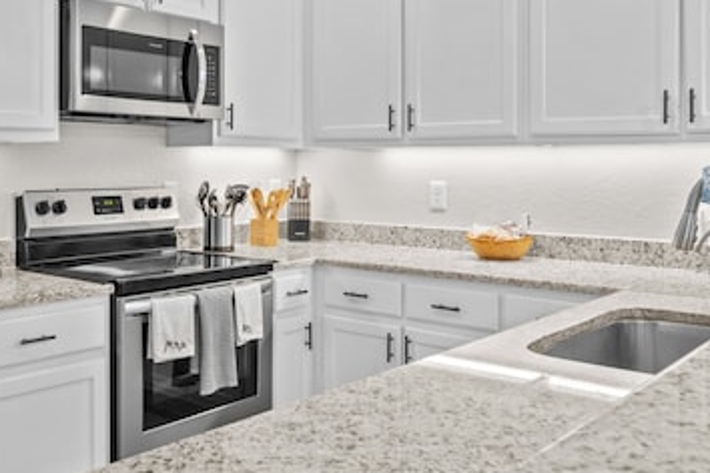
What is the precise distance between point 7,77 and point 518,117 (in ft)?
6.26

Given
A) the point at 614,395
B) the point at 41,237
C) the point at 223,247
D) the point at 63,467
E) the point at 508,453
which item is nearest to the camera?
the point at 508,453

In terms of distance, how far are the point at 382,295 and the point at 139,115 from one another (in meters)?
1.18

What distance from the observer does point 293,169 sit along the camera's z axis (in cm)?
413

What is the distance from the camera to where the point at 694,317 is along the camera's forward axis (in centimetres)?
207

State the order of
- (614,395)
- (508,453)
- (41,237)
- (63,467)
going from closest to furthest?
(508,453)
(614,395)
(63,467)
(41,237)

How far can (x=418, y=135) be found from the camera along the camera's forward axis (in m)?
3.37

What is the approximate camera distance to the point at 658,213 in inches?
125

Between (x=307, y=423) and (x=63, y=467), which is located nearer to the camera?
(x=307, y=423)

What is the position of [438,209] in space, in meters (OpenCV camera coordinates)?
(0.38, -0.13, 3.70)

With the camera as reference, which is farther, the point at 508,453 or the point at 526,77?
the point at 526,77

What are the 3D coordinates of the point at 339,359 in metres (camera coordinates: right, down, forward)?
(-0.07, 0.50, 3.29)

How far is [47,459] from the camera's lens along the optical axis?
91.1 inches

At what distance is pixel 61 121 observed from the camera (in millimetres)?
2959

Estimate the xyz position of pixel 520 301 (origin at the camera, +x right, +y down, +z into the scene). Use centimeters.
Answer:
(56, 22, 283)

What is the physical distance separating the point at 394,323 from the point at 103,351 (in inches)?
45.7

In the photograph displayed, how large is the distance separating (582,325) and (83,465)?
5.08ft

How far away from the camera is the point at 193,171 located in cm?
356

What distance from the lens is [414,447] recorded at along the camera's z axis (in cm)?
102

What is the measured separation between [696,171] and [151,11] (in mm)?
2153

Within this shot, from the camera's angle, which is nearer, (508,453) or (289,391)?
(508,453)

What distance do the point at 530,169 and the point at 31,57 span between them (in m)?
2.10

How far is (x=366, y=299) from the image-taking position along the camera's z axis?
320cm
